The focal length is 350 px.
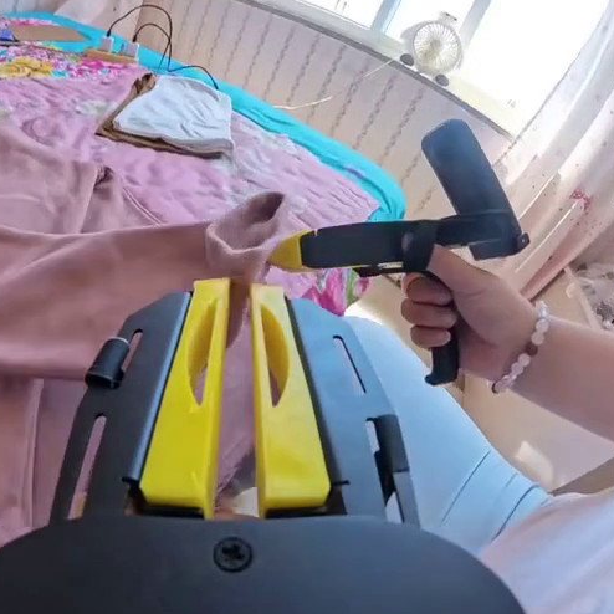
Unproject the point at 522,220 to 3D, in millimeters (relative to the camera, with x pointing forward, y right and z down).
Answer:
(1327, 931, -344)

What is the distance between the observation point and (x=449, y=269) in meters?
0.220

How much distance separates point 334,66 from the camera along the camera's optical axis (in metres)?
1.446

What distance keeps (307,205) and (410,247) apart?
0.499 meters

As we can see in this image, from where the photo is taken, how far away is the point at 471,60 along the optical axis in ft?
4.341

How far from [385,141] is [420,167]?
0.687ft

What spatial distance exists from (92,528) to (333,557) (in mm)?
41

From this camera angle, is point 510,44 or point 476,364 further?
point 510,44

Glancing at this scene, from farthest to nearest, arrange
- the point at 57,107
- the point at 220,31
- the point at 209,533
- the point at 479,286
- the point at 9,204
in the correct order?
the point at 220,31
the point at 57,107
the point at 9,204
the point at 479,286
the point at 209,533

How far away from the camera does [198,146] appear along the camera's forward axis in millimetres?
638

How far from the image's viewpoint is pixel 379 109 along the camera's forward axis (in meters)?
1.494

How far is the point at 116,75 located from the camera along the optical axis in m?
0.825

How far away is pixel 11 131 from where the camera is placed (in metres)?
0.385

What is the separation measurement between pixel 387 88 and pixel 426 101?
0.635ft

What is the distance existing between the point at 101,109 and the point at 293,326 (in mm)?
787

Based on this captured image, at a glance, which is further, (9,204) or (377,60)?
(377,60)

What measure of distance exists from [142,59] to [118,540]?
1.436 m

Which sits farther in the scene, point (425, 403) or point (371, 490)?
point (425, 403)

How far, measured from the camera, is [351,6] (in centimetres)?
139.9

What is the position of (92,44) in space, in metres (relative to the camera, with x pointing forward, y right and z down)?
(0.951, -0.809, -1.039)

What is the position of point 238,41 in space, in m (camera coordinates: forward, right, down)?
(1.518, -0.322, -1.424)

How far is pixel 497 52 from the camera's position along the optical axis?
1250mm

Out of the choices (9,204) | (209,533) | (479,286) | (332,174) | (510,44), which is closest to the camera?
(209,533)
